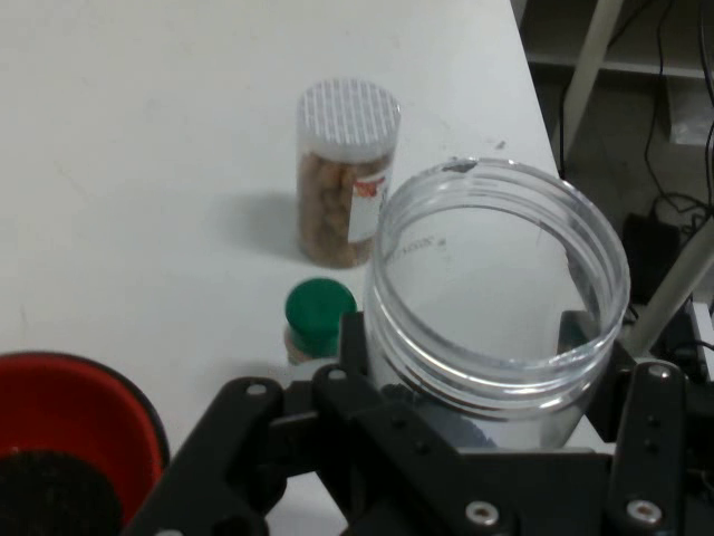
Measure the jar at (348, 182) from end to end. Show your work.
True size ~ 12.8 cm
Endpoints: (348, 79), (348, 266)
Apparent size = 266 - 79 = 187 px
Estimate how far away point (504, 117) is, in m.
0.614
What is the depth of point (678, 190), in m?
1.376
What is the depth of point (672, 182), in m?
1.389
